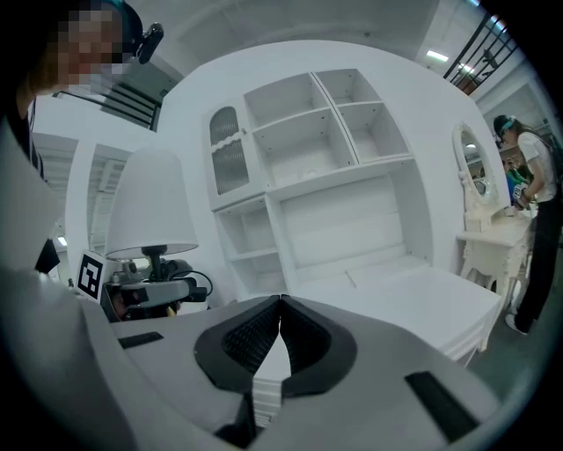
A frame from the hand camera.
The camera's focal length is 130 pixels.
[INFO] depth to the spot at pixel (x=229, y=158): 23 in.
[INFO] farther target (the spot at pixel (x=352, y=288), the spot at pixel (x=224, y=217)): The spot at pixel (x=224, y=217).
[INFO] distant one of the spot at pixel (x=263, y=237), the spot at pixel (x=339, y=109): The spot at pixel (x=263, y=237).
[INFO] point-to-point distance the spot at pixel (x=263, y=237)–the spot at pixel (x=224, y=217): 11 in.
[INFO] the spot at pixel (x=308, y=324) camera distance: 3 in.
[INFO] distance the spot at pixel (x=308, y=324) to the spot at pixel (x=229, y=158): 27 in.
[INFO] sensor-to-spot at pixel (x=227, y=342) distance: 2 in.
